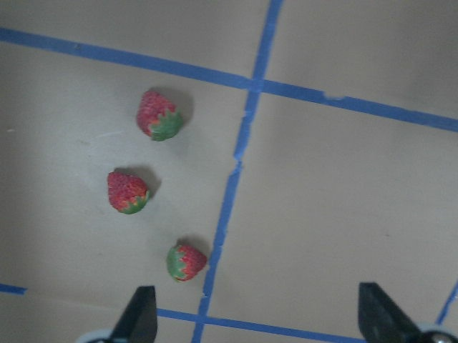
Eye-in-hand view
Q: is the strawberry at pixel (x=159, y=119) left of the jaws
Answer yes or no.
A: Yes
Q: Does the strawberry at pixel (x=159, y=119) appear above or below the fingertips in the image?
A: Above
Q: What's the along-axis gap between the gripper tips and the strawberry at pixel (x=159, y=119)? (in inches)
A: ~3.3in
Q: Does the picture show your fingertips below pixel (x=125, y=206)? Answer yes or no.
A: Yes
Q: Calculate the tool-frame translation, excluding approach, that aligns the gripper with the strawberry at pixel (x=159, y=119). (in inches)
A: 2.5in left and 3.4in up
